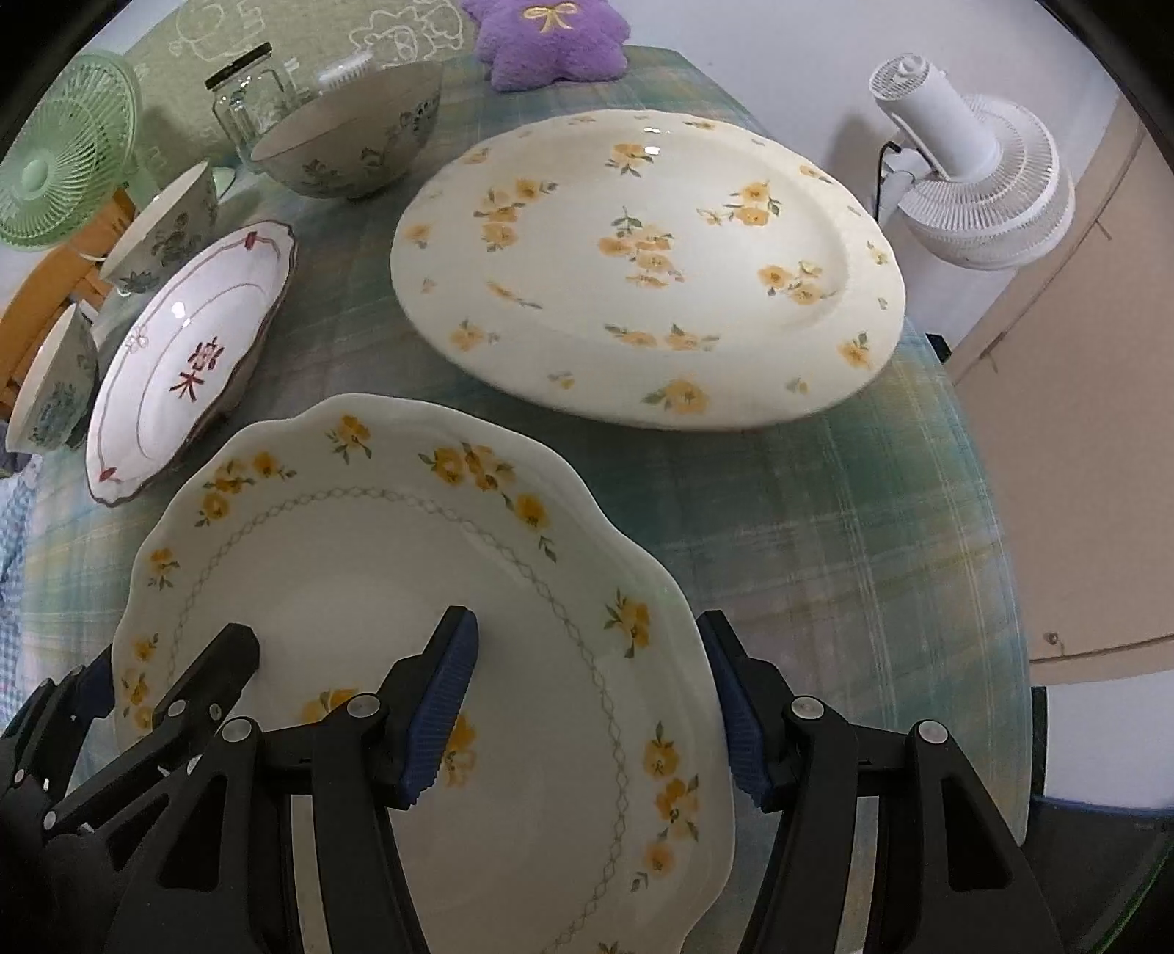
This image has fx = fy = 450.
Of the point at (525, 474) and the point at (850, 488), the point at (850, 488) is lower.
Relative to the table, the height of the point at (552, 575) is 2.2 centimetres.
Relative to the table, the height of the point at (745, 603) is 0.0 centimetres.
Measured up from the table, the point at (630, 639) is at 3.1 centimetres.
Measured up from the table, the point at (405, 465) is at 2.5 centimetres.
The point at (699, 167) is 1.7 centimetres above the table.
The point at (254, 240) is 2.9 centimetres above the table.
